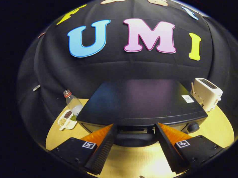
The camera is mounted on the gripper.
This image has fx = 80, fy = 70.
whats closer to the camera the toaster oven near (140,104) or pixel (146,63)
(A) the toaster oven near (140,104)
(B) pixel (146,63)
Answer: A
Work out how far pixel (154,34) is from the camera's viewpoint.
(A) 37.2 centimeters
(B) 112.4 centimeters
(C) 64.7 centimeters
(D) 195.5 centimeters
Answer: A
How much distance separates the camera from pixel (109,46)?
(A) 45.3 centimeters
(B) 80.9 centimeters
(C) 144.6 centimeters
(D) 258.4 centimeters
Answer: A
Which is closer to the camera if you compare pixel (91,67) and pixel (146,38)?
(A) pixel (91,67)
(B) pixel (146,38)
Answer: B
